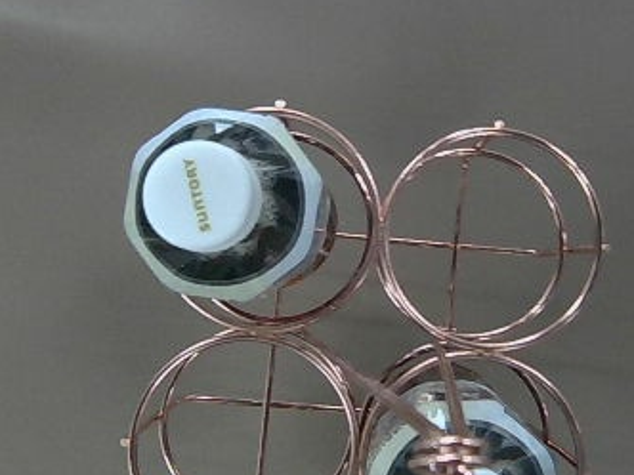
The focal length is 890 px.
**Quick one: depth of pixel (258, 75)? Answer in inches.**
21.4 inches

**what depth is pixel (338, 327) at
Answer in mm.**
534 millimetres

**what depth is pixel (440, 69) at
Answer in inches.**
21.2 inches

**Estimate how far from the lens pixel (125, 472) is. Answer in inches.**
21.1 inches

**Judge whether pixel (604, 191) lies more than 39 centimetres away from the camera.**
Yes

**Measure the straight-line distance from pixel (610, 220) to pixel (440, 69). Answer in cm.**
13.8 centimetres

